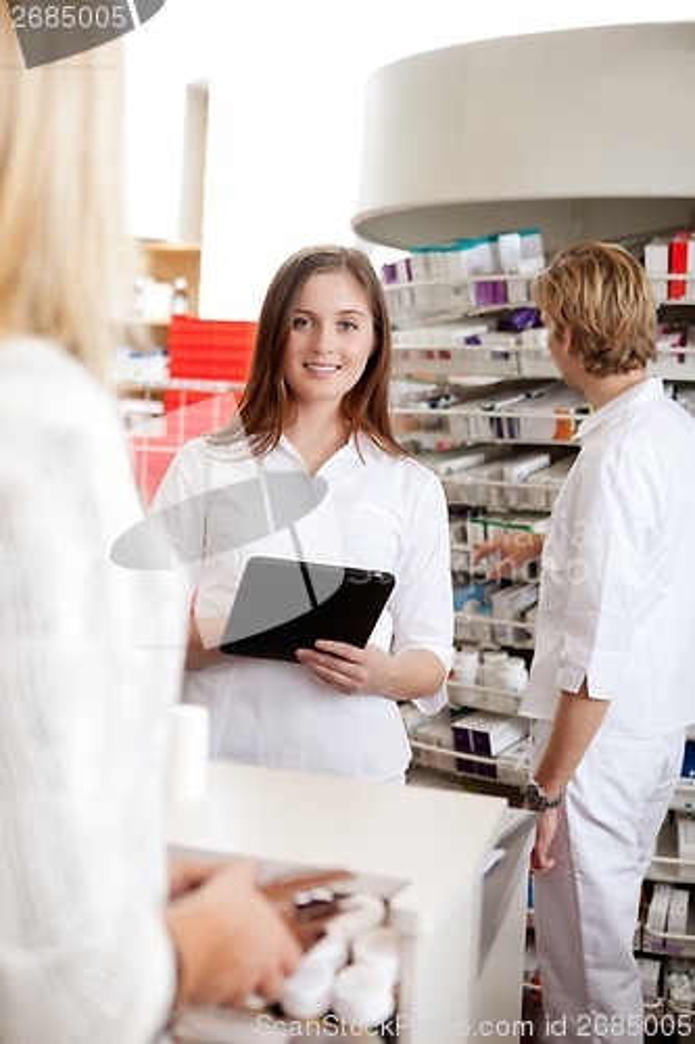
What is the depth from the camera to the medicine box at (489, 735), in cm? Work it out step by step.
Edges: (452, 725), (525, 736)
True size across the view ≈ 14.2 cm
Apparent size = √((525 - 452)² + (736 - 725)²) = 74 px
Focal length ≈ 1240 px
Distance from the camera = focal length · true size / apparent size = 1240 · 14.2 / 74 = 237.9 cm
